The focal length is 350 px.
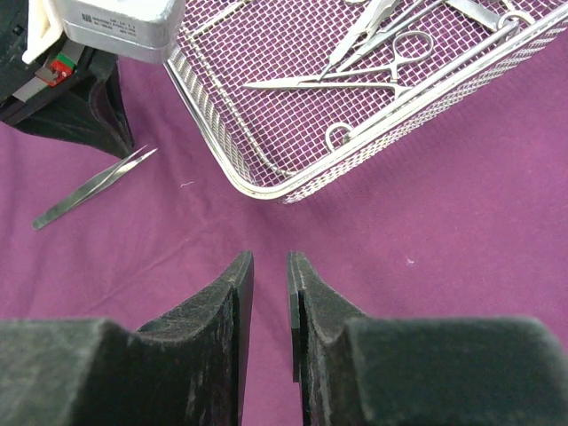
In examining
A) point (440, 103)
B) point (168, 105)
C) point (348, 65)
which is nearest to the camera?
point (440, 103)

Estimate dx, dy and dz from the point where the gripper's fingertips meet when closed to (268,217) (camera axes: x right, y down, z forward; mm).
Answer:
(-6, -16, 111)

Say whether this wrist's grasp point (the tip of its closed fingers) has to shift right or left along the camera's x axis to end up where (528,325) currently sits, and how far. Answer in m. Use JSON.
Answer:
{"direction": "right", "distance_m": 0.031}

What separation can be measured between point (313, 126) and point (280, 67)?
55mm

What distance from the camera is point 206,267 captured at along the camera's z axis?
263 mm

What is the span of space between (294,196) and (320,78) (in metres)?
0.101

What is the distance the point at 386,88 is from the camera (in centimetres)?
25.4

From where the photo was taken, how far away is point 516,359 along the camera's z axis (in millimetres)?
32

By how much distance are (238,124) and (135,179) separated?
0.316 ft

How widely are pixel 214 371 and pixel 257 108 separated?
235 mm

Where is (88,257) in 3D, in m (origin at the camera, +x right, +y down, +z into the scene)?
(-0.161, 0.035, 0.284)

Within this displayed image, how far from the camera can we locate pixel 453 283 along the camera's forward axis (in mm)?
232

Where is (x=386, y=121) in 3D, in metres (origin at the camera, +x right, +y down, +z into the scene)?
(0.054, -0.050, 0.186)

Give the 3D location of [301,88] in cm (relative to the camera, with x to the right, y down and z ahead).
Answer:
(1.2, -9.5, 26.4)

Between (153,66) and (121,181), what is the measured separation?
10.3cm

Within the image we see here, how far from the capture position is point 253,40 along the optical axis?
0.281m

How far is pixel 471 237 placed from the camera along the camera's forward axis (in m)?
0.234

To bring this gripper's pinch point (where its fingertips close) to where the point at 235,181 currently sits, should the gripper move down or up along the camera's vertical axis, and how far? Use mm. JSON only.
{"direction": "up", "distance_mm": 37}

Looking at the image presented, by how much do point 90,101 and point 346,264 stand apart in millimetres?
191

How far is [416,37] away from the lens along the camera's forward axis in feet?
0.839

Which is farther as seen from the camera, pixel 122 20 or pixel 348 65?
pixel 348 65

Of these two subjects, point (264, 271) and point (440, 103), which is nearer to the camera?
point (440, 103)

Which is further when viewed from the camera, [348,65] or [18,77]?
[348,65]

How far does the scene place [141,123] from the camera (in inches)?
11.46

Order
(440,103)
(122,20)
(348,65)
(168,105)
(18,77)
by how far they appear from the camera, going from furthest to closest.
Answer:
1. (168,105)
2. (348,65)
3. (440,103)
4. (18,77)
5. (122,20)

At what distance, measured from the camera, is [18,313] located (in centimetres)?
28.8

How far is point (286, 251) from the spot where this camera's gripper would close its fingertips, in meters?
0.106
